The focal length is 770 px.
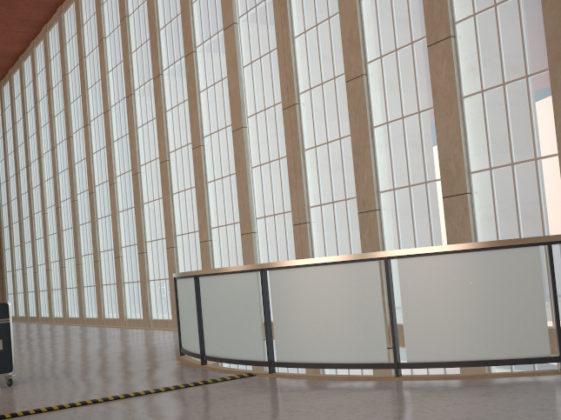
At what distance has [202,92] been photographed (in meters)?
28.4

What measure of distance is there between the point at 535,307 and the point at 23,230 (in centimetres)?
4853

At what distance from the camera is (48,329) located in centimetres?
3392

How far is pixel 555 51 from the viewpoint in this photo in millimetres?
14541

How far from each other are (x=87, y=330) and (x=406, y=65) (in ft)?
56.8

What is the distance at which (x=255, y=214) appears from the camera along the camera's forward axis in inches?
992

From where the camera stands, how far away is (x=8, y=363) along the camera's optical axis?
1393 centimetres

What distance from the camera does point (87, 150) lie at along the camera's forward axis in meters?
40.1

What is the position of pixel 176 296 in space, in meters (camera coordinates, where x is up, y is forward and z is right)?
(-1.83, 16.44, -2.20)

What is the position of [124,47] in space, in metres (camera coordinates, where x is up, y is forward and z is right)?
(7.26, 34.77, -6.93)

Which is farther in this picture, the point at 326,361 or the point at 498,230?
the point at 498,230

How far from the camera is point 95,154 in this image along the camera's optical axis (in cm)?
3952

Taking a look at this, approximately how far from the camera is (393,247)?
62.9ft

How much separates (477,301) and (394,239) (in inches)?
356

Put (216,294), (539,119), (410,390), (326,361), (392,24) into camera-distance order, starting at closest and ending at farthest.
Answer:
(410,390) → (326,361) → (216,294) → (539,119) → (392,24)

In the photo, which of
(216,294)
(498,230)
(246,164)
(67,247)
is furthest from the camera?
(67,247)

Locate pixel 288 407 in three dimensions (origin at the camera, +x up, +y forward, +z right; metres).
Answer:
(-2.35, 9.15, 0.10)

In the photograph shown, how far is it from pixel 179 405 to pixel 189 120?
805 inches

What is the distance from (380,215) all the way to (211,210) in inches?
391

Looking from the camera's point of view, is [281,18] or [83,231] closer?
[281,18]

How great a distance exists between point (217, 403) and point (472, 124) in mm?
9491

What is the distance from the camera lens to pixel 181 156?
3023 cm

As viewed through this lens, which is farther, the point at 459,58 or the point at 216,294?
the point at 459,58
